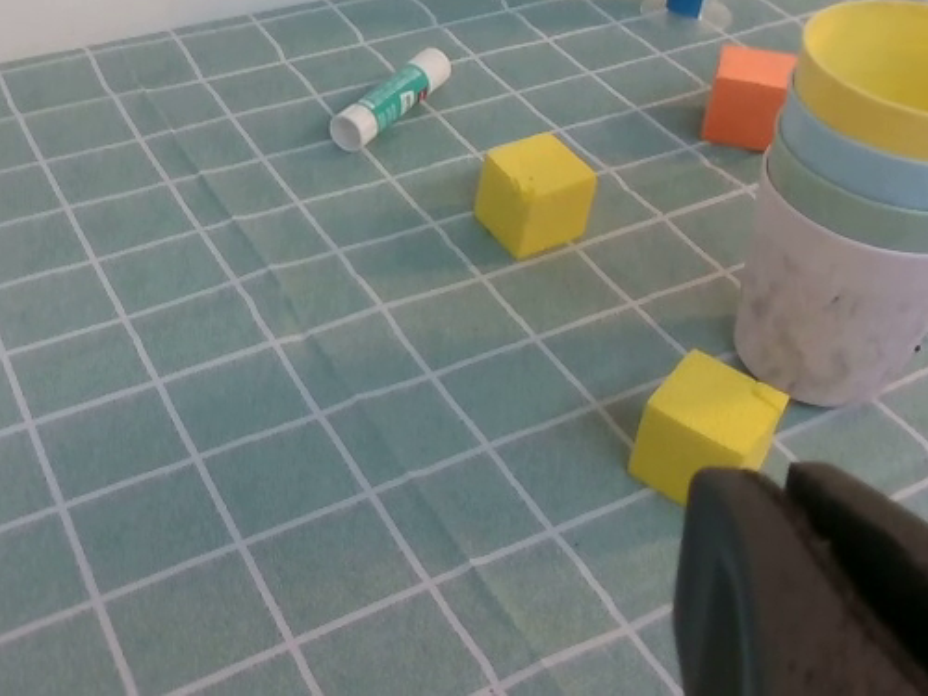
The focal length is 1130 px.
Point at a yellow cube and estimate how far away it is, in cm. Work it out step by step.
Location: (706, 424)
Edges: (670, 497), (738, 369)
Apparent size = √((738 - 670)² + (497 - 369)²) = 145 px
Physical size ≈ 4.9 cm
Distance from the camera = focal length × physical size / apparent size = 1130 × 4.9 / 145 = 38.2 cm
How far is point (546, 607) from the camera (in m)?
0.350
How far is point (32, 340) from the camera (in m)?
0.433
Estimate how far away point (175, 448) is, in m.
0.394
